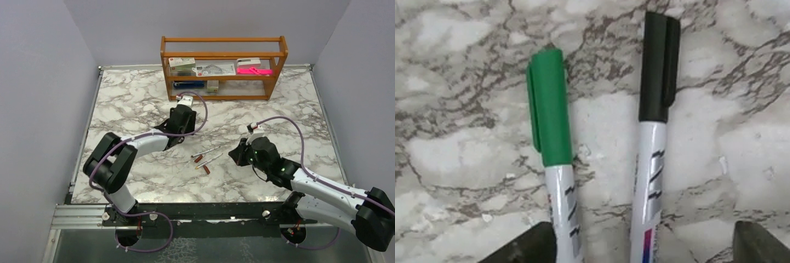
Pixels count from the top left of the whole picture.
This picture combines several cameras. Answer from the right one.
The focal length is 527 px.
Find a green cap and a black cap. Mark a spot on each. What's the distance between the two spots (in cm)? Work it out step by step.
Green cap: pixel (549, 104), depth ~ 18.7 cm
Black cap: pixel (659, 64), depth ~ 18.8 cm
Gap across the image ~ 4.2 cm
Depth gap = 18.8 - 18.7 = 0.1 cm
Total distance = sqrt(gap across the image**2 + depth gap**2) = sqrt(4.2**2 + 0.1**2) = 4.2 cm
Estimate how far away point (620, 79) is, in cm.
19.7
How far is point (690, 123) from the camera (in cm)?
19.6
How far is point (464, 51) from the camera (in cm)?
19.7
